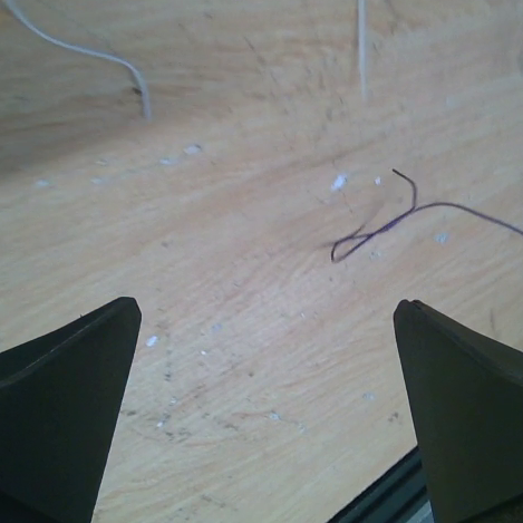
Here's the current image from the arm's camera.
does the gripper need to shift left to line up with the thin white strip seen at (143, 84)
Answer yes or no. Yes.
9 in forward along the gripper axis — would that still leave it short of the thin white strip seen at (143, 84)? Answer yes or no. No.
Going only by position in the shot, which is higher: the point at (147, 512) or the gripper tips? The gripper tips.
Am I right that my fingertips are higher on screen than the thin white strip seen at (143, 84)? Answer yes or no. No.
